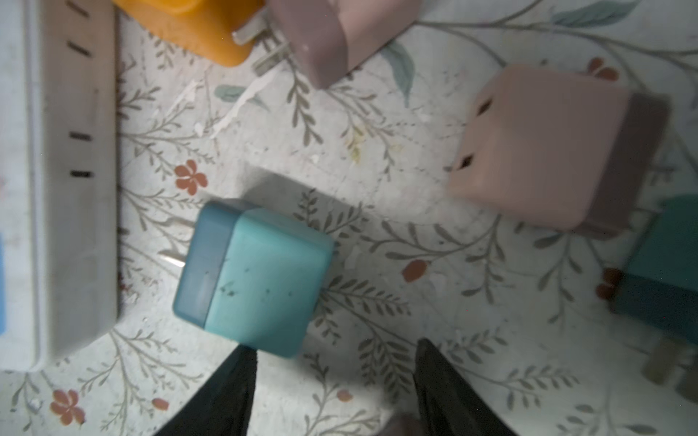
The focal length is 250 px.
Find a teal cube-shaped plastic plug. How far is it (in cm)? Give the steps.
Position in the image: (257, 279)
Edge pixels: (187, 254), (318, 299)
Span in pixels = sqrt((318 - 187)^2 + (299 - 254)^2) = 139 px
Actual span ≈ 4.6 cm
Distance from the camera = focal length * actual span / span in pixels = 250 * 4.6 / 139 = 8.3 cm
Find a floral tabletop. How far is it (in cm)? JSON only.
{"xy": [415, 196], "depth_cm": 10.0}
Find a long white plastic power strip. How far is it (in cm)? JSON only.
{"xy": [67, 188], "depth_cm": 8.8}
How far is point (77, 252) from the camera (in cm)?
9.3
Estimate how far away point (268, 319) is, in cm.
8.3
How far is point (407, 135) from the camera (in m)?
0.099
